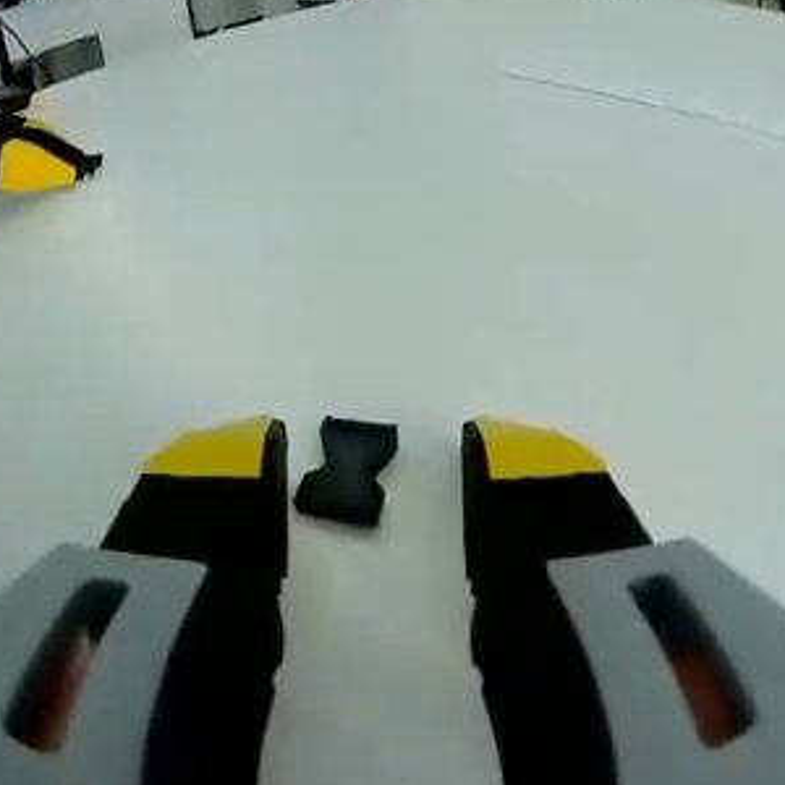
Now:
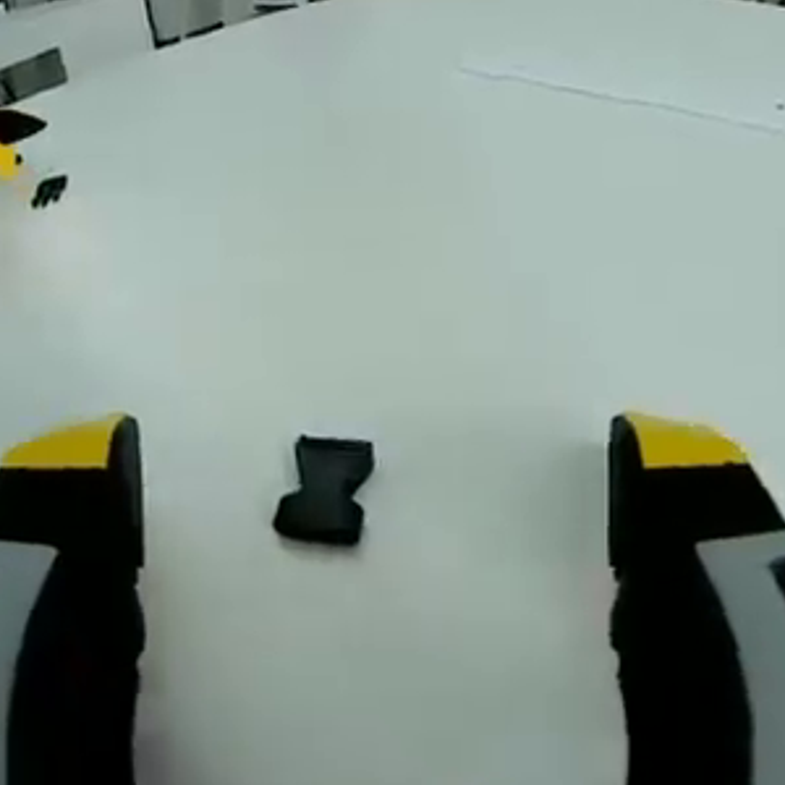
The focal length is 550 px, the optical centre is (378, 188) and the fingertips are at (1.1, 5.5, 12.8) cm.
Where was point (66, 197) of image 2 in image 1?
[101, 176]
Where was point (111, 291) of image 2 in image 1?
[148, 271]
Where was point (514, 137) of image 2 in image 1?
[554, 132]
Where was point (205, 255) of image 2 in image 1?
[244, 236]
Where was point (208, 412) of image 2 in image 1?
[235, 391]
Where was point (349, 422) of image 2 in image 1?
[371, 406]
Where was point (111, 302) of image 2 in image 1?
[147, 281]
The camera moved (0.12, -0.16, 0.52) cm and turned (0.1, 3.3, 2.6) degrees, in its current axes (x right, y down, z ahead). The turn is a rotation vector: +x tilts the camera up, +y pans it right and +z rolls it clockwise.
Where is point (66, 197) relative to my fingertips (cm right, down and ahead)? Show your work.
Match in image 1: (101, 176)
Lens distortion: too large to triangulate
Estimated depth ≈ 28.2 cm
Right of the camera ≈ -18.0 cm
Down from the camera ≈ 0.5 cm
From the fingertips = (right, down, depth) − fingertips = (-18.0, 0.5, 28.2) − (1.1, 5.5, 12.8) = (-19.1, -5.0, 15.4) cm
Between the fingers? no
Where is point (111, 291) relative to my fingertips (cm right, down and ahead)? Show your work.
Match in image 1: (148, 271)
Lens distortion: too large to triangulate
Estimated depth ≈ 20.0 cm
Right of the camera ≈ -10.7 cm
Down from the camera ≈ 4.2 cm
From the fingertips = (right, down, depth) − fingertips = (-10.7, 4.2, 20.0) − (1.1, 5.5, 12.8) = (-11.8, -1.3, 7.2) cm
Between the fingers? no
